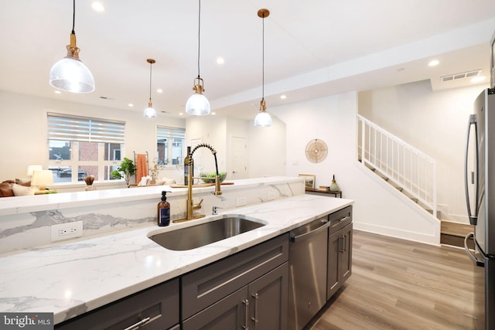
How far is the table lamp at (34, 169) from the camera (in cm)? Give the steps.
Endpoints: (27, 169), (43, 169)
Actual size ≈ 34.6 cm
Size in pixels = 43 - 27 = 16 px
Focal length ≈ 220 px
Depth = focal length × actual size / size in pixels = 220 × 34.6 / 16 = 475.8 cm
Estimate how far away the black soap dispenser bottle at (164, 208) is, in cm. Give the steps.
Endpoints: (163, 190), (163, 226)
Actual size ≈ 23.4 cm
Size in pixels = 226 - 190 = 36 px
Depth = focal length × actual size / size in pixels = 220 × 23.4 / 36 = 143.0 cm
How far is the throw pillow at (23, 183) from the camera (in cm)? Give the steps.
Endpoints: (15, 180), (30, 183)
Actual size ≈ 34.2 cm
Size in pixels = √((30 - 15)² + (183 - 180)²) = 15 px
Depth = focal length × actual size / size in pixels = 220 × 34.2 / 15 = 501.6 cm
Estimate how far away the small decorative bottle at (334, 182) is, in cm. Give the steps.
Endpoints: (333, 174), (339, 191)
Actual size ≈ 36.7 cm
Size in pixels = √((339 - 333)² + (191 - 174)²) = 18 px
Depth = focal length × actual size / size in pixels = 220 × 36.7 / 18 = 448.6 cm
